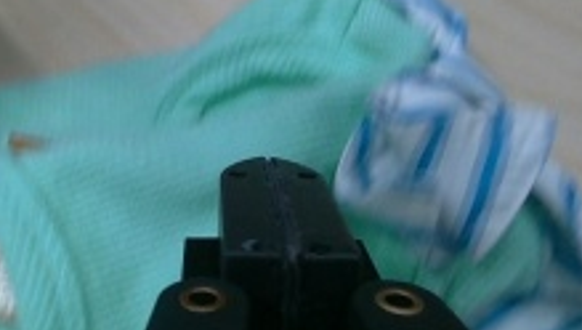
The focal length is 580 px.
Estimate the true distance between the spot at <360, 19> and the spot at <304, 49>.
Approx. 0.8 inches
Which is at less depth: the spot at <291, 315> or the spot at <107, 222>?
The spot at <291, 315>
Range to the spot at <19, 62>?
Approx. 8.2 inches
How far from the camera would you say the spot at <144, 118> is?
Approx. 7.5 inches
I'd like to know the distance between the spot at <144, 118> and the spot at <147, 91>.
Approx. 0.5 inches
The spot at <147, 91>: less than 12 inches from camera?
Yes
